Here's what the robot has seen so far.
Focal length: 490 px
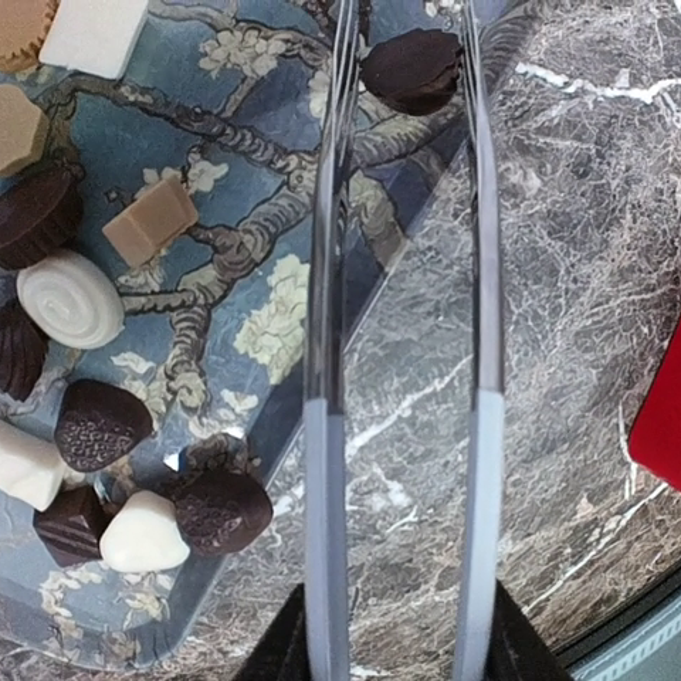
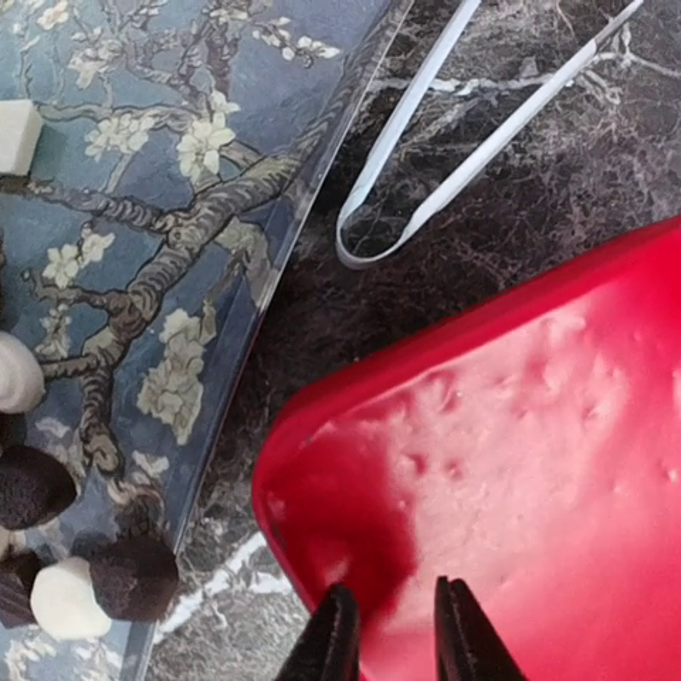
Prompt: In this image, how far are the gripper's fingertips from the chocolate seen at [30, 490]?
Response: around 0.128m

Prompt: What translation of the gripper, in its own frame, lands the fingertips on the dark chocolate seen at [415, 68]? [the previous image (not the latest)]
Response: right by 0.004m, then up by 0.105m, then forward by 0.066m

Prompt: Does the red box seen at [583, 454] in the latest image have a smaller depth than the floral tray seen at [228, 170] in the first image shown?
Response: yep

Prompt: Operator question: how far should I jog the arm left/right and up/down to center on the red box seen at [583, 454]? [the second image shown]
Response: right by 0.046m, then up by 0.016m

